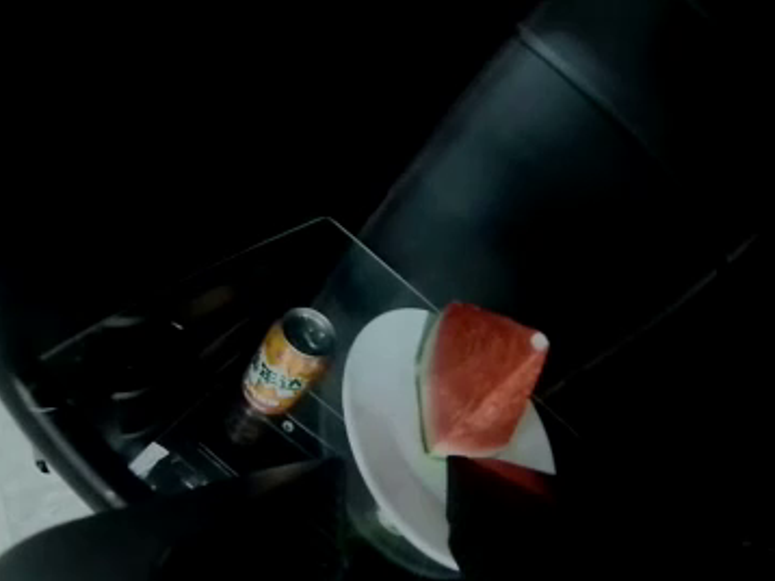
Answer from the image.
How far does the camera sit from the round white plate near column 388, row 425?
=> The round white plate near column 388, row 425 sits about 14.5 centimeters away.
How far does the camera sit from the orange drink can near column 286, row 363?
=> The orange drink can near column 286, row 363 sits about 27.7 centimeters away.
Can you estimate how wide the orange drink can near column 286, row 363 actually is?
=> 5.9 centimeters or so.
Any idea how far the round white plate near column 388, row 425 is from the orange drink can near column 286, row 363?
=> 16.4 centimeters
